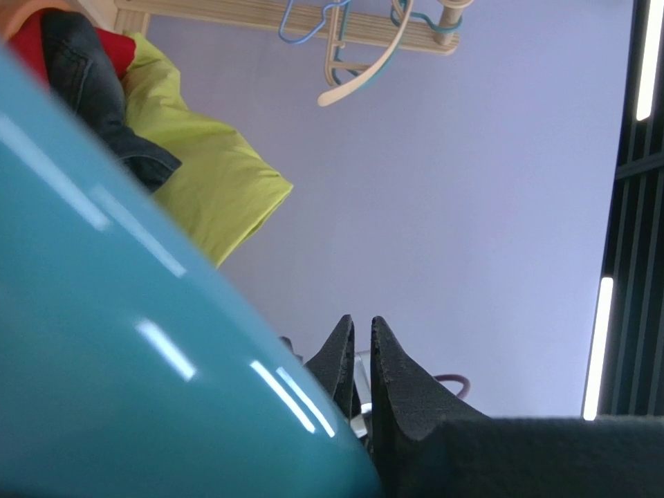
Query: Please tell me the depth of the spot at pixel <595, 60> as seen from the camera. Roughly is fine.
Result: 81 centimetres
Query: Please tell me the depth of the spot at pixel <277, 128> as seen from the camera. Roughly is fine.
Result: 83 centimetres
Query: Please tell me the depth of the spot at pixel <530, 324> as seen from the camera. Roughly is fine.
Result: 81 centimetres
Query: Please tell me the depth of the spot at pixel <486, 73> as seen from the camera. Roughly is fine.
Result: 81 centimetres
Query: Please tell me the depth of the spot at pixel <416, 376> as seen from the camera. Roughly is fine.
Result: 9 centimetres
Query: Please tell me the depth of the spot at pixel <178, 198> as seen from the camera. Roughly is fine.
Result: 43 centimetres
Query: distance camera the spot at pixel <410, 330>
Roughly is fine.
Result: 82 centimetres
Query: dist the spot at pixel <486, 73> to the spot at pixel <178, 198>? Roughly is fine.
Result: 64 centimetres
